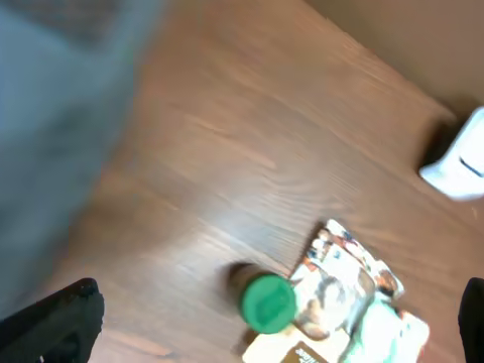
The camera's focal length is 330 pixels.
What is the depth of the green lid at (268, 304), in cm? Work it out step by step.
True span ≈ 6.5 cm
Opposite edges: (268, 274), (268, 333)
Apparent span = 333 - 274 = 59 px
Depth = focal length · true span / apparent span = 330 · 6.5 / 59 = 36.4 cm
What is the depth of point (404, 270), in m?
0.525
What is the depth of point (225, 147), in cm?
46.0
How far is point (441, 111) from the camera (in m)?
0.579
